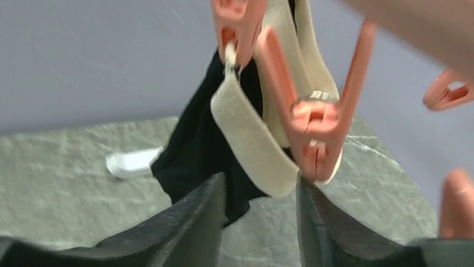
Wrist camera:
Q1. Along the tool's pointing axis, how far past the tip is the salmon-pink plastic clip at 239,7?
A) 6cm
B) 2cm
C) 4cm
A1. A

Q2. Lateral offset, tool tip to the salmon-pink plastic clip at 239,7? Answer in cm. Roughly is fine.
A2. 1cm to the left.

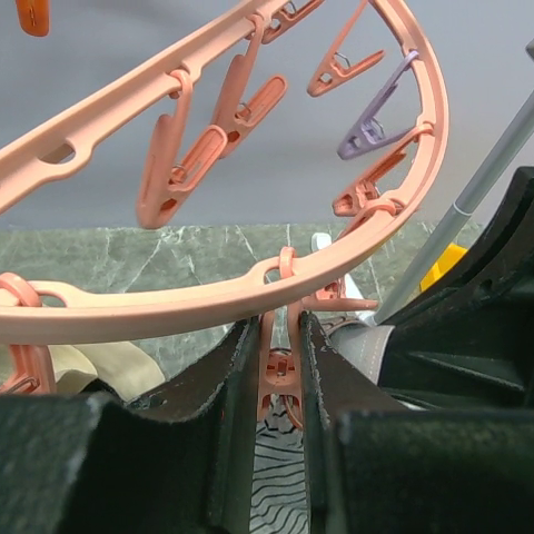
Q3. Lateral offset, tool tip to the pink clip at 32,377?
A) 7cm to the right
B) 7cm to the left
A3. B

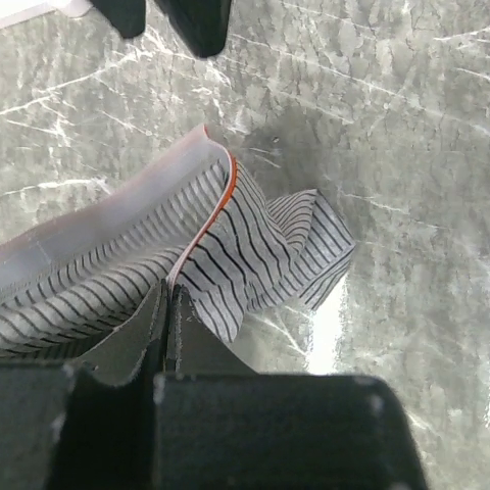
Q4. Lateral offset, tool tip to the striped grey underwear at 35,286?
A) 7cm to the left
B) 7cm to the right
A4. A

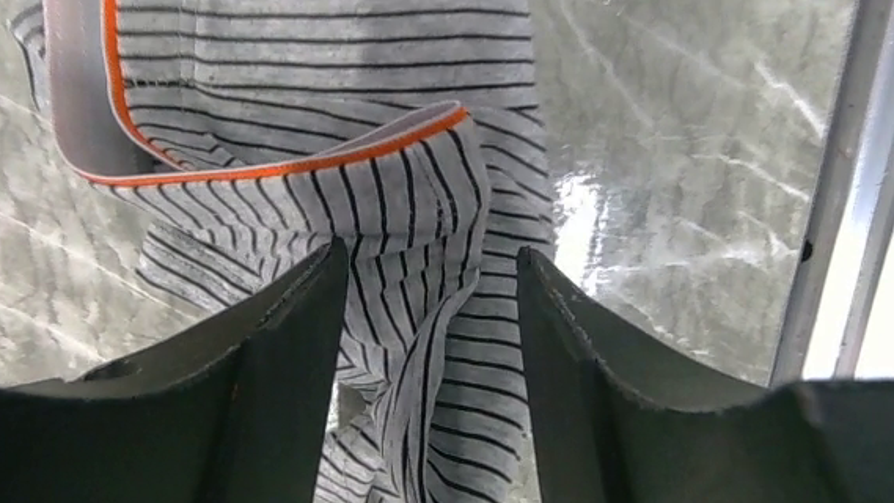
Q5. Lateral offset, tool tip to the black-and-cream cloth at 271,24?
A) 4cm to the left
B) 4cm to the right
A5. A

